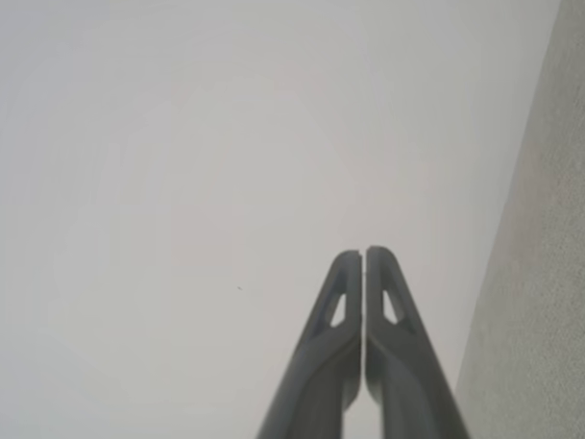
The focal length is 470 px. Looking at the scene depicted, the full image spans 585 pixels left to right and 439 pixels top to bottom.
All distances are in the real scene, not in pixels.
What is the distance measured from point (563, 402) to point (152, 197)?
50.3 centimetres

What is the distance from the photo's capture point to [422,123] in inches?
21.48

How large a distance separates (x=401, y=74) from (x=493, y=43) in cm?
11.3

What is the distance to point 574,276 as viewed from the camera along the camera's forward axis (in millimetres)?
274

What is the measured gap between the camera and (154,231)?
2.131 feet

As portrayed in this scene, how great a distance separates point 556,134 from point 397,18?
0.26m

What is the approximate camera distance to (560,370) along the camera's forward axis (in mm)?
291

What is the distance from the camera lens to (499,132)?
0.55m

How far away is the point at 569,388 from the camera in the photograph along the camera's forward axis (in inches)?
11.04

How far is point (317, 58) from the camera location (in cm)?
51.7

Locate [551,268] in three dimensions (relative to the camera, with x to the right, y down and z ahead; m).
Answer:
(0.180, 0.035, 0.310)

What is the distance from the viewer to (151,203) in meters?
0.63

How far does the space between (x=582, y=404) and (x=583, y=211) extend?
11.3 cm

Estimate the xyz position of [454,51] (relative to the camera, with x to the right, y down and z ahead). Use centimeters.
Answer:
(18.5, -19.1, 50.7)

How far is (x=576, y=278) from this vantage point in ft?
0.89

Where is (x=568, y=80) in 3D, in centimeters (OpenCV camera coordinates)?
(18.6, -9.3, 29.2)
